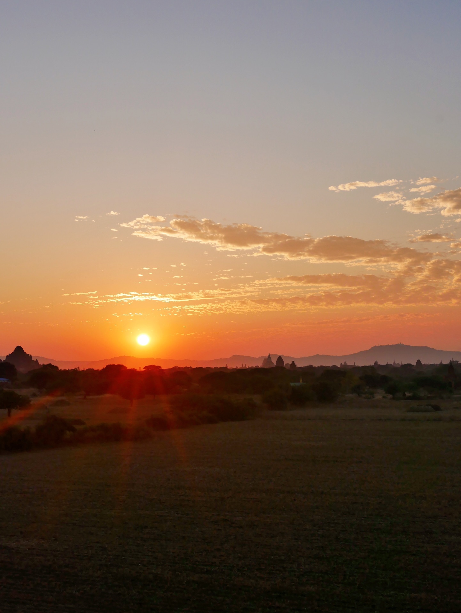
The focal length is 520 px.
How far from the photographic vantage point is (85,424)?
33375 millimetres

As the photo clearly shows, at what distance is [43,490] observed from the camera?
1575cm

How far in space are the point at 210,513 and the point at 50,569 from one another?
4.78m

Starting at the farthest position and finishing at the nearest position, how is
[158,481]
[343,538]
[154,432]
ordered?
[154,432], [158,481], [343,538]

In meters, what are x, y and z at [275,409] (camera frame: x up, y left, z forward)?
(-10.96, -4.76, 54.81)

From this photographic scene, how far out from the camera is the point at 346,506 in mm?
13859

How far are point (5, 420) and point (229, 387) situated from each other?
41758 millimetres

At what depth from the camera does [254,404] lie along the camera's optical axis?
1923 inches

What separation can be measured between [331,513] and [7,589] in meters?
7.81

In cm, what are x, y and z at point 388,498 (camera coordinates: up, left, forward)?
(-549, -451, 1477)

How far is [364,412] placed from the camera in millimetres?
49125

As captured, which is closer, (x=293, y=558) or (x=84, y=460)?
(x=293, y=558)

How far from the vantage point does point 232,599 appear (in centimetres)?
799

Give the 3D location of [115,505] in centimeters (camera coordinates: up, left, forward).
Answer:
(-538, 311, 1397)

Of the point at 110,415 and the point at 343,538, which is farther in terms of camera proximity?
the point at 110,415

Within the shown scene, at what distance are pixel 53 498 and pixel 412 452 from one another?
1638 centimetres

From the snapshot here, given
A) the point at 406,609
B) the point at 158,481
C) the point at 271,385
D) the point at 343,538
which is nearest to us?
the point at 406,609

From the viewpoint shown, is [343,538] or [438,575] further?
[343,538]

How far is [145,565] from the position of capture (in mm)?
9406

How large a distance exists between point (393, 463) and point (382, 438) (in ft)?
29.0

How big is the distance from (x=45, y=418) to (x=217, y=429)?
12.0m

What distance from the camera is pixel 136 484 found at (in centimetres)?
1669

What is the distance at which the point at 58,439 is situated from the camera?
2691 cm
